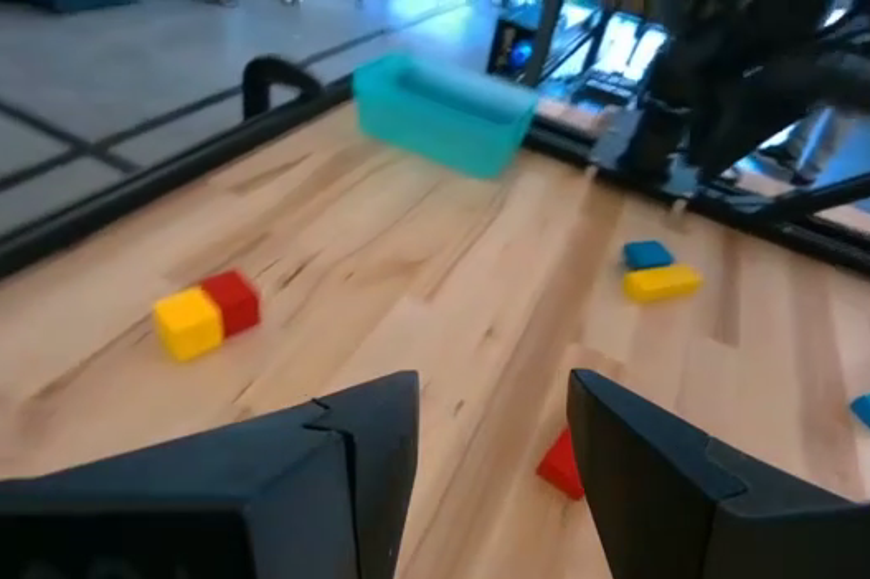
Should someone push the red block near (231, 291) leftward, as the camera sees it, to bring it within the gripper's reach?
no
Looking from the camera, where would a wedge on the small blue block near (646, 254) stop it from drifting sideways into the red block near (231, 291), right or left?
left
To push the small blue block near (646, 254) aside, should the gripper travel along the left or right part of the frame?
right
